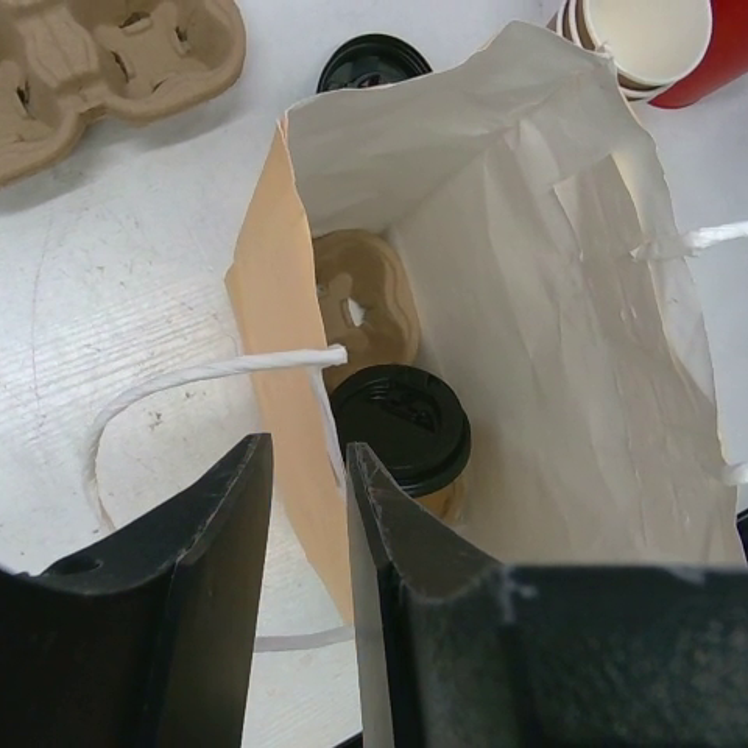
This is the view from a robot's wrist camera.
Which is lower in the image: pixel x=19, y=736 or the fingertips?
Pixel x=19, y=736 is lower in the image.
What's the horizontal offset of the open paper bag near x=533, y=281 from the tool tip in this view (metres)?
Roughly 0.096 metres to the right.
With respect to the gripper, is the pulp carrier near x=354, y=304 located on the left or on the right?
I'd say right.
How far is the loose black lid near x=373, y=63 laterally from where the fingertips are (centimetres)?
Roughly 3.2 centimetres to the right.
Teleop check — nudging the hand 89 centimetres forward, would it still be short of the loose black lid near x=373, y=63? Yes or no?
no
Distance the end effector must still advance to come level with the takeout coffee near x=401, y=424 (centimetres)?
Around 11.7 centimetres forward.
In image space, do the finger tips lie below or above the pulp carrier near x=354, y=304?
In the photo, the finger tips are below the pulp carrier near x=354, y=304.
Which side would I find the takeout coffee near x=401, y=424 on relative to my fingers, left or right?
Pretty sure it's right.
